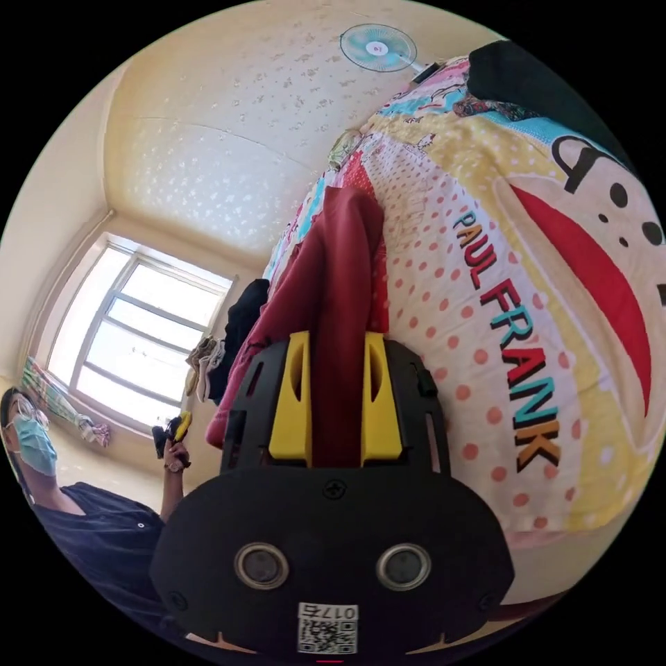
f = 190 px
sensor-to-spot at (x=221, y=182) distance (metres): 1.196
distance between the spot at (x=221, y=182) and the spot at (x=418, y=205) (metres): 1.884
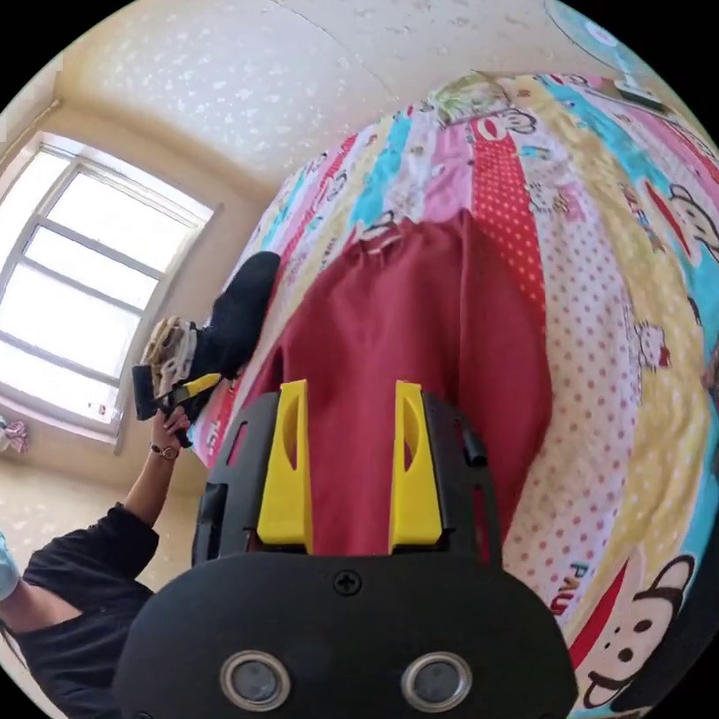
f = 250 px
sensor-to-spot at (x=234, y=196) distance (metres): 1.549
distance between the spot at (x=471, y=191) and the spot at (x=474, y=206) (metres): 0.056
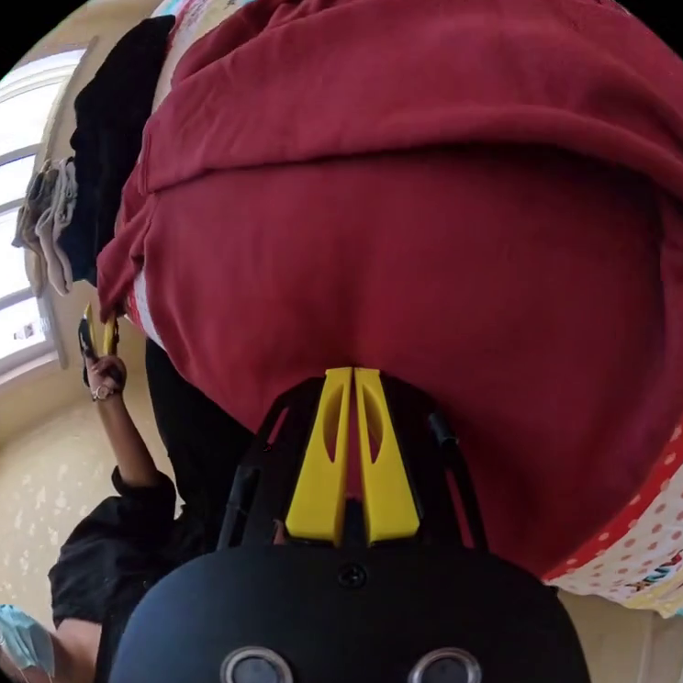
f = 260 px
sensor-to-spot at (x=394, y=274) distance (metres): 0.099
distance between the spot at (x=165, y=330) and the spot at (x=440, y=341) (metres): 0.249
